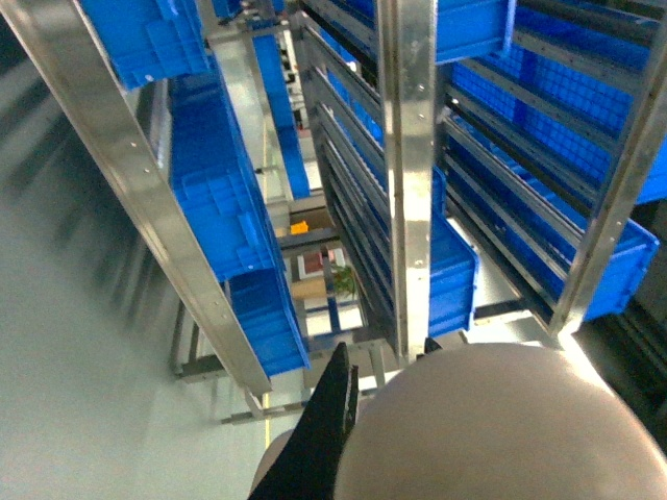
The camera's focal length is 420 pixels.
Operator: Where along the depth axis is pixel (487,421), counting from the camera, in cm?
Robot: Approximately 6.4 cm.
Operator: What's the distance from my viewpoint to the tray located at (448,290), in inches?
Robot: Roughly 49.3 in from the viewpoint.
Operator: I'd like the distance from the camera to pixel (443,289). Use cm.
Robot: The camera is 124.6 cm from pixel (443,289).
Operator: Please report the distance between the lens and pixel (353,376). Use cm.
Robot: Maybe 10.7 cm.
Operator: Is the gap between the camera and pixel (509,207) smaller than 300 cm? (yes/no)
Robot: Yes.
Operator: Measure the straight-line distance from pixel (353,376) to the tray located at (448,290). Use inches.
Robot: Approximately 46.8 in.
